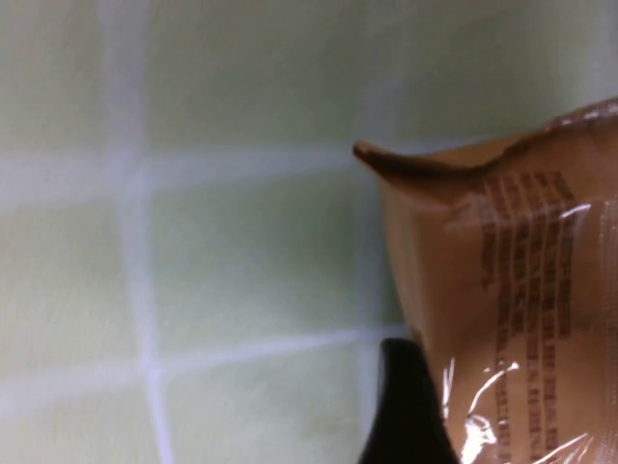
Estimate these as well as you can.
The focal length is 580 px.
How far is pixel [271, 357] from where the picture was taken?
a. 5.5 in
b. 2.6 in
c. 3.8 in
d. 8.1 in
a
Let me know the depth of pixel [309, 80].
a. 4.9 in
b. 8.3 in
a
Range to pixel [176, 421]?
a. 5.5 in
b. 3.2 in
c. 1.9 in
a
What depth does the camera see pixel [138, 333] at?
a. 8.3 in
b. 5.2 in
c. 13.2 in
b
How far away from the viewer does pixel [82, 427] sit?
a. 5.4 in
b. 14.5 in
c. 8.8 in
a
If I'm looking through this camera, how far away is pixel [173, 289]?
a. 5.2 in
b. 11.1 in
c. 7.6 in
a
